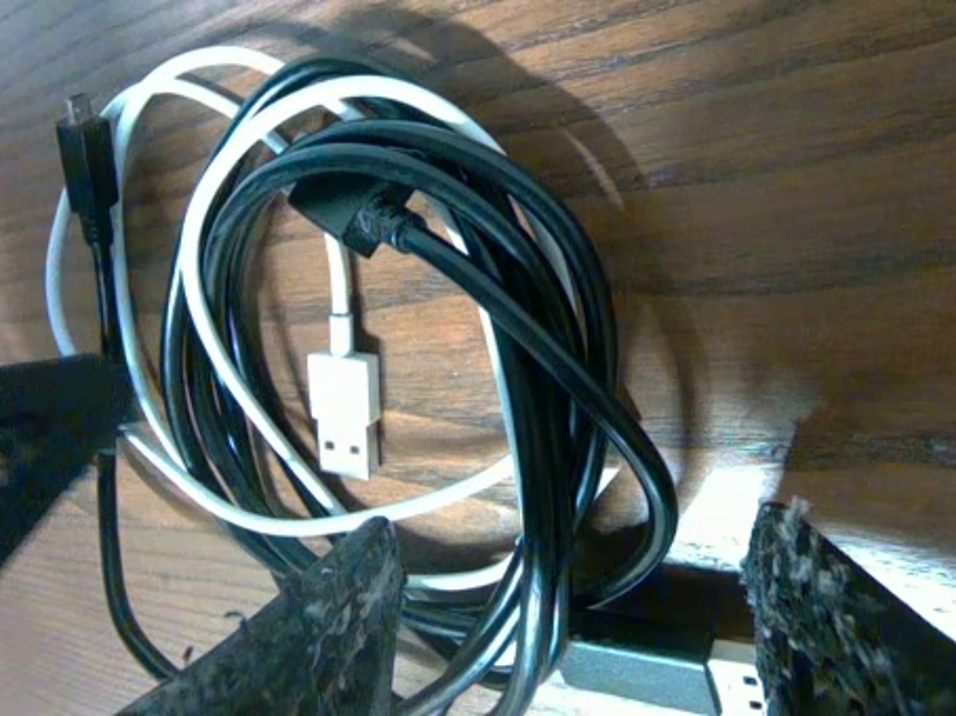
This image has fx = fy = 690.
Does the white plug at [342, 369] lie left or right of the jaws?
left

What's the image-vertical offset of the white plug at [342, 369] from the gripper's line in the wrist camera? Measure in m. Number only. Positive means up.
0.008

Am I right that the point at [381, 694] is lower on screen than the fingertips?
yes

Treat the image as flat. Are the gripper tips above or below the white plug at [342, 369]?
below

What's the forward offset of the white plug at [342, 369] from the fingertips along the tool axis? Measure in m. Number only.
0.048

